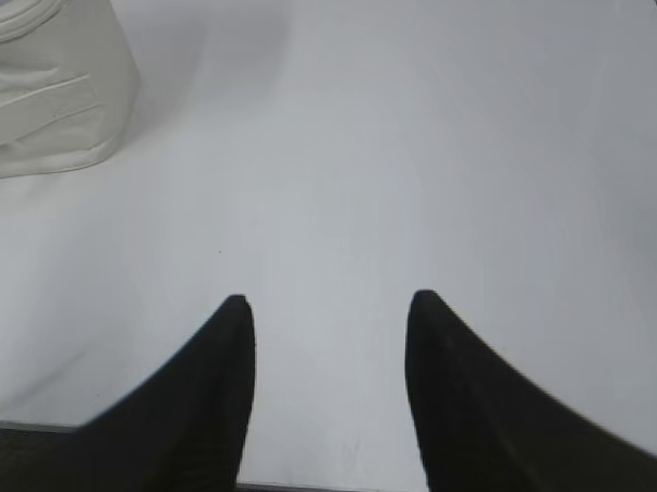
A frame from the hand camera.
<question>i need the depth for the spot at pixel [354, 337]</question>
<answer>It's roughly 36.2 centimeters from the lens.</answer>
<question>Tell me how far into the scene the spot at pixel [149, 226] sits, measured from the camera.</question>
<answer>About 42.8 centimeters.</answer>
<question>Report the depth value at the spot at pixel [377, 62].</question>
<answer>Its depth is about 54.4 centimeters.</answer>
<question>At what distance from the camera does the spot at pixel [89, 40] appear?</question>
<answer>I'd say 38.3 centimeters.</answer>
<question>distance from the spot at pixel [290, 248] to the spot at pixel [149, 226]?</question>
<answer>Just about 11.6 centimeters.</answer>
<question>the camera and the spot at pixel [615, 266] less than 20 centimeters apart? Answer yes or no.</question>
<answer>no</answer>
